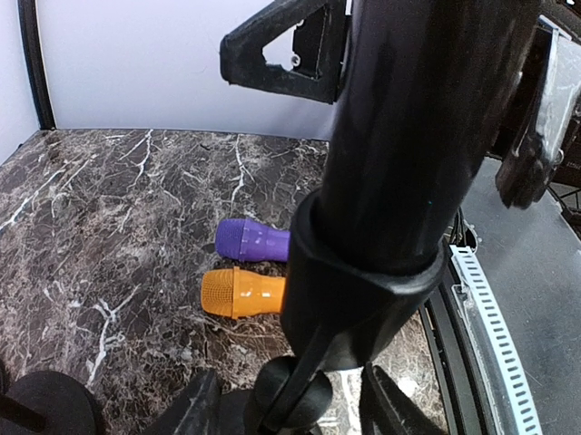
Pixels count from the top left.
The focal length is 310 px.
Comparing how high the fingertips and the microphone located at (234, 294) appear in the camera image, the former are lower.
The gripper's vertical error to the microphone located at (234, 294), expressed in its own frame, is 8.0 cm down.
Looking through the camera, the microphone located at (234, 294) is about 26.4 cm away.
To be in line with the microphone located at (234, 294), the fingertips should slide 4.6 cm left.
